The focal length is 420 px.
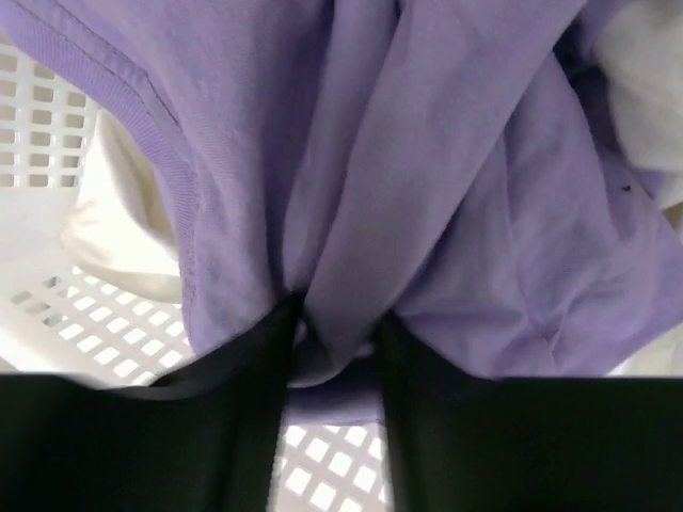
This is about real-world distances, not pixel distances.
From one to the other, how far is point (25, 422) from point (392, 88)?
3.41 inches

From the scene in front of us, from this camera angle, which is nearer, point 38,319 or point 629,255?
point 629,255

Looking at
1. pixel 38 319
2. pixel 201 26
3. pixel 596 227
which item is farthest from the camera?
pixel 38 319

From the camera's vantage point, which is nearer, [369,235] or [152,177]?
[369,235]

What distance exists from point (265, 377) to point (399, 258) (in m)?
0.04

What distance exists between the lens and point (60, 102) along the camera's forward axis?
19.3 centimetres

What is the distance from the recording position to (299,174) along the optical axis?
114mm

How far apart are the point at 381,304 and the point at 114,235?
13.8 cm

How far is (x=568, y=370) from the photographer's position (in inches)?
5.69

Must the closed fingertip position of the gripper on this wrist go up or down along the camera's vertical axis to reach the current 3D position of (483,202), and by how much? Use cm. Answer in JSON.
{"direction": "up", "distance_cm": 3.3}

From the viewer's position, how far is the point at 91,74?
0.12m

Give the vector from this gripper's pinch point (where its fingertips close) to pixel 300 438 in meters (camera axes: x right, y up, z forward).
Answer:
(-0.014, -0.053, 0.013)

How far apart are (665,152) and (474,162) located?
0.149 feet

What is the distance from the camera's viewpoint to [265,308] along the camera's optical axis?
0.12 meters

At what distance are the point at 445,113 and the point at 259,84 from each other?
45mm

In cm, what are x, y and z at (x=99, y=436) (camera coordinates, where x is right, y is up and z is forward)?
(-2.3, -1.7, 3.8)

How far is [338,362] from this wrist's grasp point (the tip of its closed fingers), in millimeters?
29

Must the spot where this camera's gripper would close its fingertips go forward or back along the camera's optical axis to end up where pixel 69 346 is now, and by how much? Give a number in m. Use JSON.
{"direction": "forward", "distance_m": 0.022}

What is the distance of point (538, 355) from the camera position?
13.2 centimetres

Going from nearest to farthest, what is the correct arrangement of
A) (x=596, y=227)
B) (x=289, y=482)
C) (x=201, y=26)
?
(x=201, y=26) → (x=596, y=227) → (x=289, y=482)

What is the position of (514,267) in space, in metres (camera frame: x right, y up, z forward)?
(0.046, -0.004, 0.116)

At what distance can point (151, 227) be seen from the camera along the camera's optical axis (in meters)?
0.17

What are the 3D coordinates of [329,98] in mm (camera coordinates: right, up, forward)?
(-5, 38, 103)

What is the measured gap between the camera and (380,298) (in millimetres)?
111

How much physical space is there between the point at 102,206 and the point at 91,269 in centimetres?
3.1

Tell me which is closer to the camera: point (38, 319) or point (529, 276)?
point (529, 276)

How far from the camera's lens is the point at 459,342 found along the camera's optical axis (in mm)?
123
